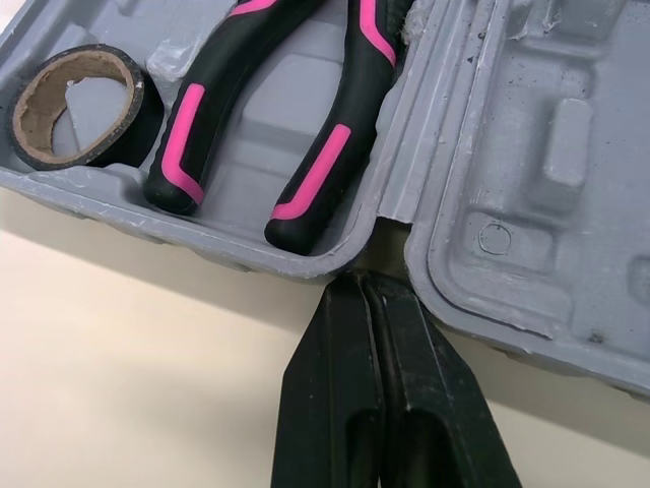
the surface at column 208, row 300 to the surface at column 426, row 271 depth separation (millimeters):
32
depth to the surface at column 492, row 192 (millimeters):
99
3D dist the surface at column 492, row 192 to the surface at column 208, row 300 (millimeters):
79
